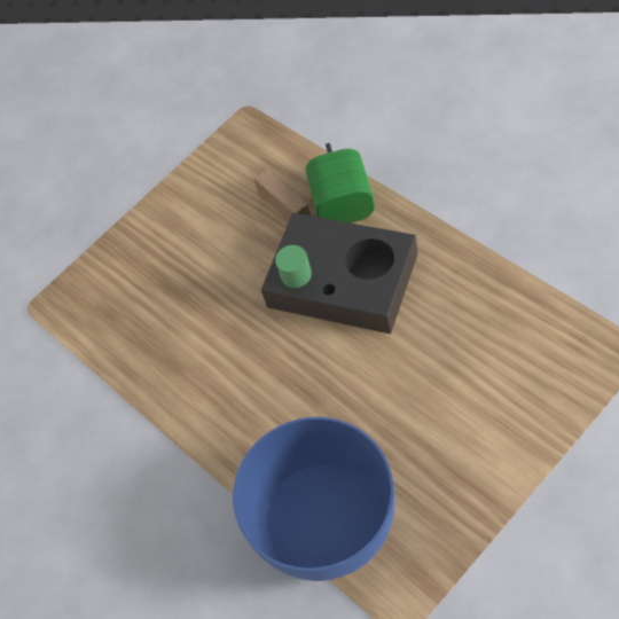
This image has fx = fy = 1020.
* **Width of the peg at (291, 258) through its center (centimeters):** 2 cm
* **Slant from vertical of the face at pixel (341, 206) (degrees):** 0 degrees
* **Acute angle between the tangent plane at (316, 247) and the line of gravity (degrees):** 90 degrees
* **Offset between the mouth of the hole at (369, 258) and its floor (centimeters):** 2 cm
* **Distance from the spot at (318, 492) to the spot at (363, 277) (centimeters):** 17 cm
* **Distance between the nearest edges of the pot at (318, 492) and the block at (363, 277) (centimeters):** 10 cm
